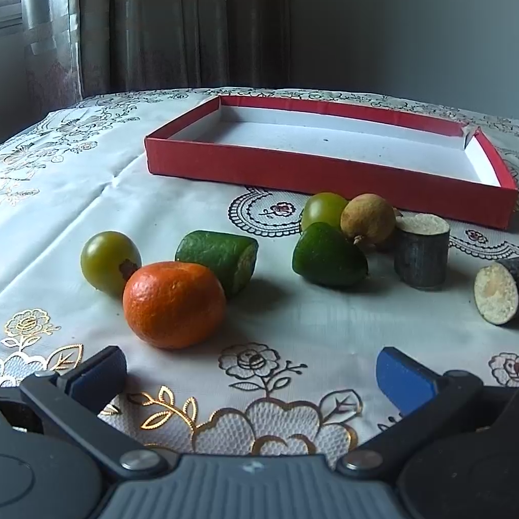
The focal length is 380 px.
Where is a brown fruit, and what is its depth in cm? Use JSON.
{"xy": [367, 220], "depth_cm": 19.5}
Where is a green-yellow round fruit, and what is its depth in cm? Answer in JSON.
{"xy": [110, 261], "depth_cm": 18.5}
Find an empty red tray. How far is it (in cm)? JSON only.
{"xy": [329, 172], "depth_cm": 27.1}
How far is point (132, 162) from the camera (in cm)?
35.4
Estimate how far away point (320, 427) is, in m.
0.12
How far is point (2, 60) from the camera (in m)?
0.64
